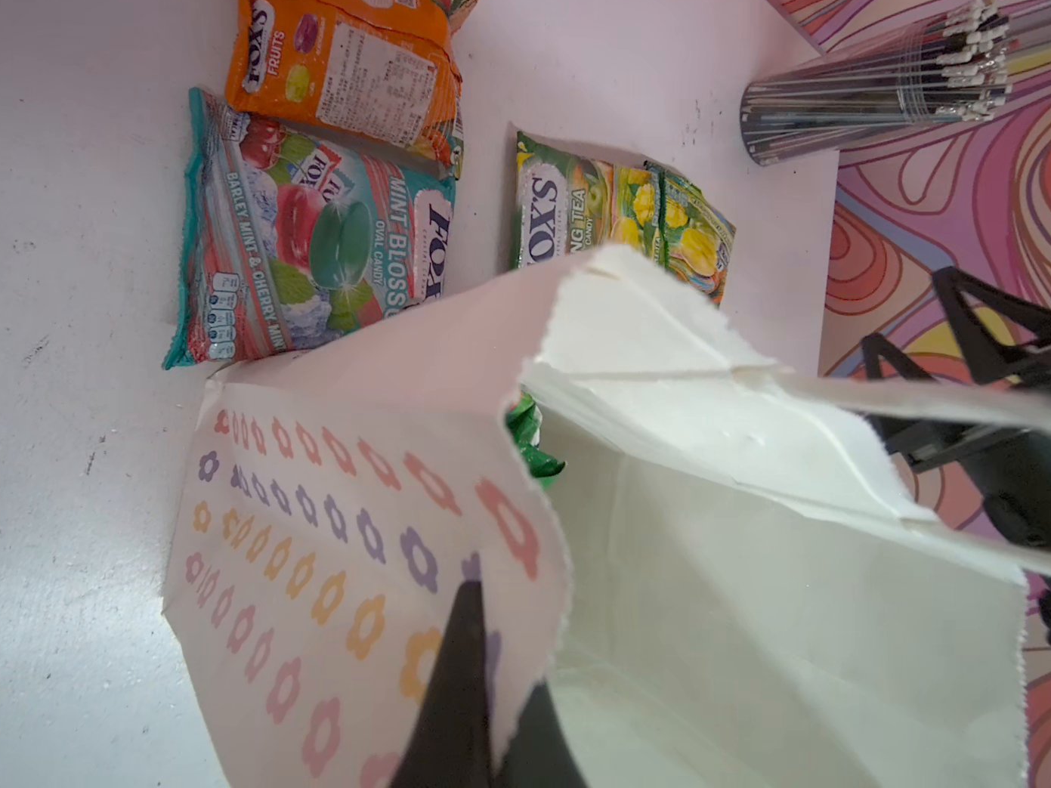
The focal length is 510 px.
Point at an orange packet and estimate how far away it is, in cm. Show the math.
Location: (359, 2)
Edges: (239, 0), (450, 39)
Size in the image = sqrt((450 - 239)^2 + (39 - 0)^2) = 215 px
Actual size ≈ 10.7 cm
Depth = focal length * actual size / size in the image = 510 * 10.7 / 215 = 25.4 cm
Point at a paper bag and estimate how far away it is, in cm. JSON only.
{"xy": [792, 641], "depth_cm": 21.1}
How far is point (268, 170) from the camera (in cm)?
26.0
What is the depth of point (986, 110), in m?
0.403
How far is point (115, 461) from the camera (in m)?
0.248
